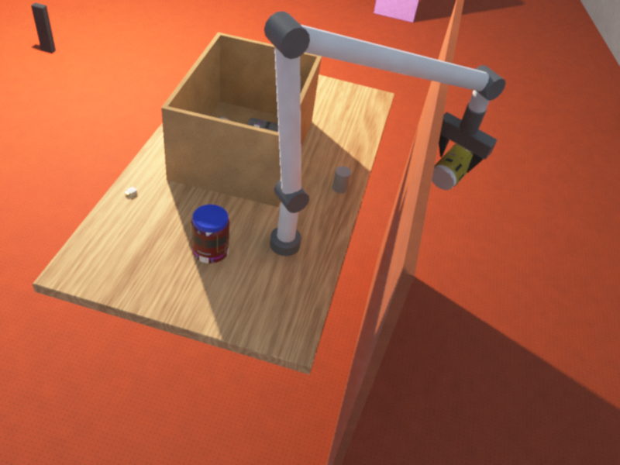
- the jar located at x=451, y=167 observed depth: 148 cm
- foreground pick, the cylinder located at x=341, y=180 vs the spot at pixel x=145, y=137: The cylinder located at x=341, y=180
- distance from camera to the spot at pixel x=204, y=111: 164 cm
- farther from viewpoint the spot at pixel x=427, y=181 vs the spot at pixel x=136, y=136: The spot at pixel x=136, y=136
